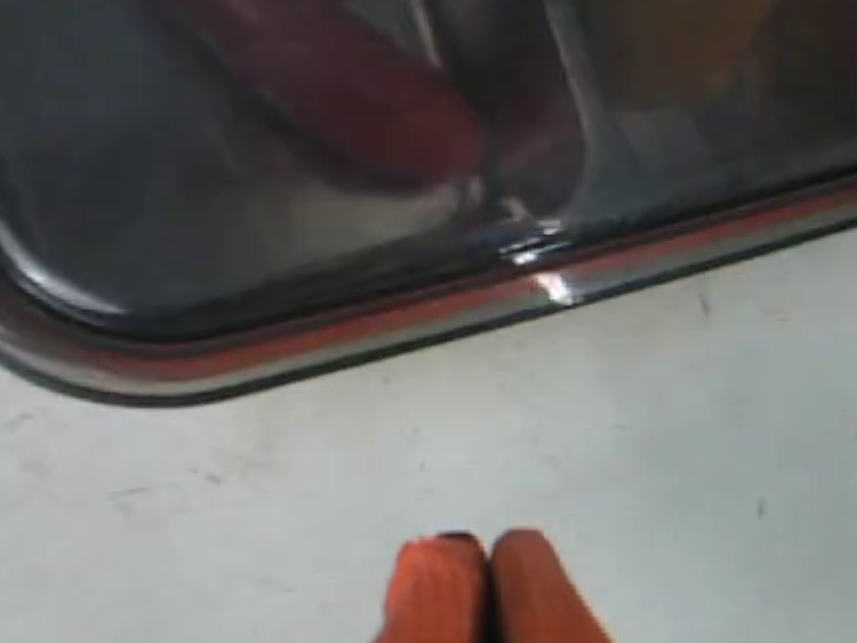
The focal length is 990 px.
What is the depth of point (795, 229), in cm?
20.5
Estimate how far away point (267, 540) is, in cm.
22.6
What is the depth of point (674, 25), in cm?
22.5
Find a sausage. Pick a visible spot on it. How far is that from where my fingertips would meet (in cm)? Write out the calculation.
Where the fingertips would meet: at (489, 610), depth ≈ 12.0 cm
Sausage: at (338, 75), depth ≈ 22.7 cm
Ahead = object depth - fingertip depth = 22.7 - 12.0 = 10.7 cm
Right of the fingertips ≈ -3.3 cm
Down from the fingertips ≈ -9.3 cm
Straight-line distance = √(ahead² + right² + down²) = √(10.7² + (-3.3)² + (-9.3)²) = 14.6 cm
